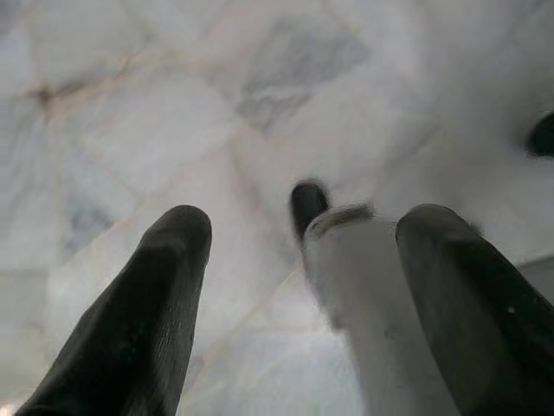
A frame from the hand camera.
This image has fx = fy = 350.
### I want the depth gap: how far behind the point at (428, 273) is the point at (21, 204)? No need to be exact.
about 53 centimeters

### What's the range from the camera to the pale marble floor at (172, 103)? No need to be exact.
about 60 centimeters

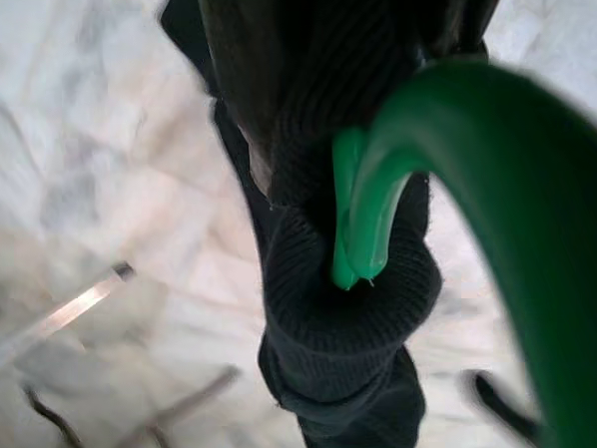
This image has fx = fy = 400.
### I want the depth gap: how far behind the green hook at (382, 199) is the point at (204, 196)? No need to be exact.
about 77 centimeters

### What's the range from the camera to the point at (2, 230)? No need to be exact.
about 93 centimeters

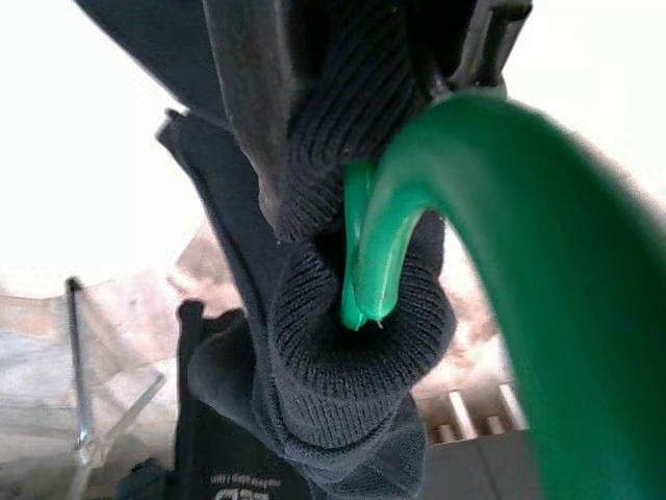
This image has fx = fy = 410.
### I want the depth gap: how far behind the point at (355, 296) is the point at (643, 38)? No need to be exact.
about 70 centimeters

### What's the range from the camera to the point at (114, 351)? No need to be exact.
about 118 centimeters

